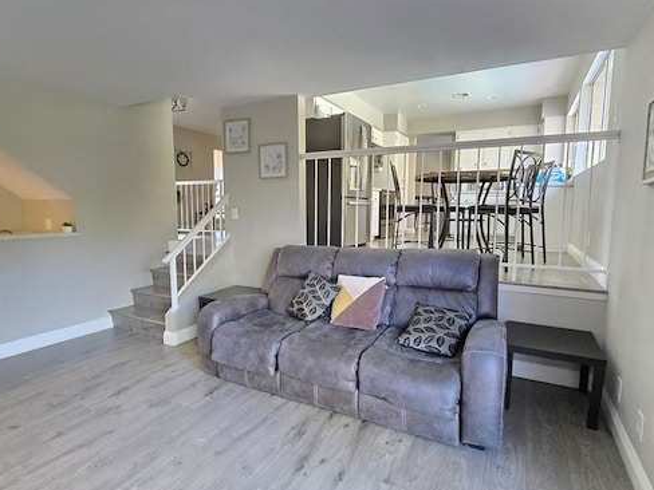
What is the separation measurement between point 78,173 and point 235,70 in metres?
2.12

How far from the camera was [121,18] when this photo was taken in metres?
2.24

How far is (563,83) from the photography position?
216 inches

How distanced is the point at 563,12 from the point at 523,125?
18.3ft

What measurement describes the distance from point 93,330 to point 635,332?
469cm

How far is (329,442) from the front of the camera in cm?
205

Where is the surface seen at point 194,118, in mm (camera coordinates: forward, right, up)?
(6854, -2412, 2320)

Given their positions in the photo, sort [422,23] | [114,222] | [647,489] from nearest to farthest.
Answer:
[647,489], [422,23], [114,222]

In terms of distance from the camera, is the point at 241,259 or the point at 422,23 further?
the point at 241,259

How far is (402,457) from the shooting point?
191cm

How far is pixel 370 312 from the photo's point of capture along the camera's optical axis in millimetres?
2689

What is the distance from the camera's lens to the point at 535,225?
543 centimetres

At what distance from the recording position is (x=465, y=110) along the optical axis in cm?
721

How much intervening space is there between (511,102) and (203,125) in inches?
235

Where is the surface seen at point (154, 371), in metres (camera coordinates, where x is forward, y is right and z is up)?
(3.02, -1.41, -1.05)

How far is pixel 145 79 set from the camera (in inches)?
130

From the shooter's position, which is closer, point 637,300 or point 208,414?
point 637,300

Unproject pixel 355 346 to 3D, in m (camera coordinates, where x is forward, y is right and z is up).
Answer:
(2.38, 0.20, -0.67)

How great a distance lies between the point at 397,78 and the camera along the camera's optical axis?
10.5 ft

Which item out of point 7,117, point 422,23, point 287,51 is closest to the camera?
point 422,23

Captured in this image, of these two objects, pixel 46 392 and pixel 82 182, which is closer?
pixel 46 392

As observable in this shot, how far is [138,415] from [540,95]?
721cm

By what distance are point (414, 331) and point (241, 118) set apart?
9.83 ft
